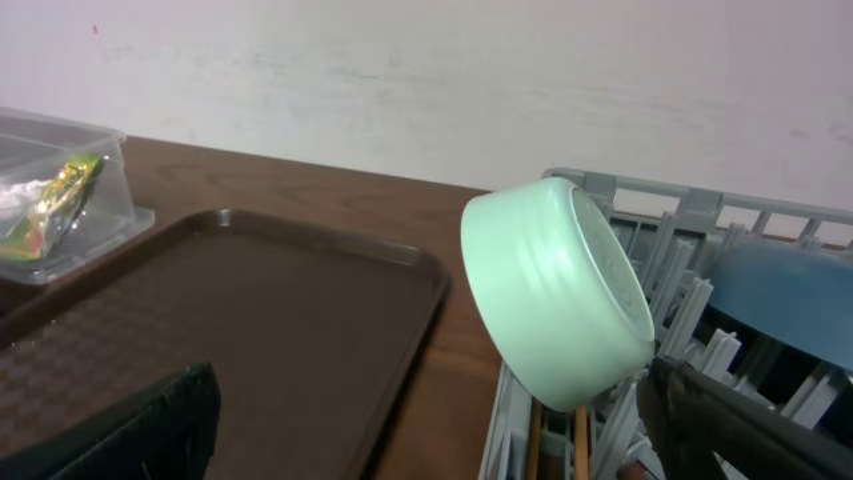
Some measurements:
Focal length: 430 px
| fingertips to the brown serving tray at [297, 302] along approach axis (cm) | 24.8 |
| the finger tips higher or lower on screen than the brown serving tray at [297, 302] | lower |
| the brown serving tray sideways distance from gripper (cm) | 11.1 left |
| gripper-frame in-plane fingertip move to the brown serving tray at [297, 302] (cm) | 11.1 left / 13.7 down |
